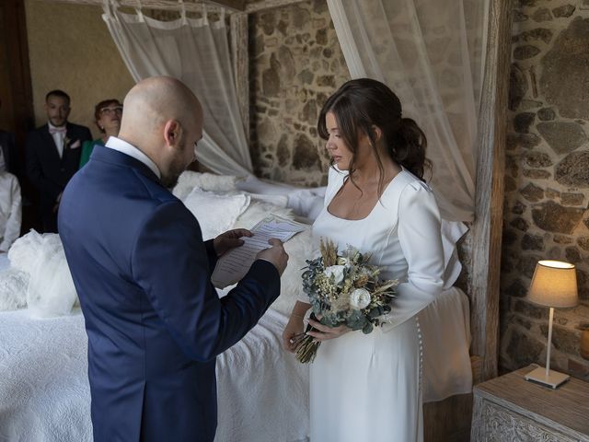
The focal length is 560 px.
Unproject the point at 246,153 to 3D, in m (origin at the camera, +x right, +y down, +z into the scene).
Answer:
(-0.40, -0.56, 4.68)

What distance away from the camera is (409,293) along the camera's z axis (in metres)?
1.71

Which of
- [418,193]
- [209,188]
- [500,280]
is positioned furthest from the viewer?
[209,188]

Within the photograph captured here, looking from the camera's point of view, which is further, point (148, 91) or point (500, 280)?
point (500, 280)

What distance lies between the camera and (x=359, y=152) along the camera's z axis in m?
1.80

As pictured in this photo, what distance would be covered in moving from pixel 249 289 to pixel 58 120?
13.2ft

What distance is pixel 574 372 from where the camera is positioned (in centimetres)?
286

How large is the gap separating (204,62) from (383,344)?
10.6 ft

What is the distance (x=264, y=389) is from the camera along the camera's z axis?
2.32 metres

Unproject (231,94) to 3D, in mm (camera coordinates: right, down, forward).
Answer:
(-505, -1014, 4523)

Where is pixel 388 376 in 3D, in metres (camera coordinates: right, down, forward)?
(0.30, 0.49, 1.80)

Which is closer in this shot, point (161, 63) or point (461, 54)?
point (461, 54)

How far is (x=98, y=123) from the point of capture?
14.4 feet

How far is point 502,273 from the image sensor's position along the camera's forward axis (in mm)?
3141

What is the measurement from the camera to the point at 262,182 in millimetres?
4418

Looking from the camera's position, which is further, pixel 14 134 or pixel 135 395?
pixel 14 134

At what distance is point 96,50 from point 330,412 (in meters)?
4.96

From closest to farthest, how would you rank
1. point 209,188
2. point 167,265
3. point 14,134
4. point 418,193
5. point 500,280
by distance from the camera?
point 167,265 → point 418,193 → point 500,280 → point 209,188 → point 14,134

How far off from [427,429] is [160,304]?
82.7 inches

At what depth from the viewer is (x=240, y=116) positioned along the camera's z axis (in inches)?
184

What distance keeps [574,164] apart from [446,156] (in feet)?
2.10

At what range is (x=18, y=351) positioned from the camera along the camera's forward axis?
217 cm

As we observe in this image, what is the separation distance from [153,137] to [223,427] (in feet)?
4.42
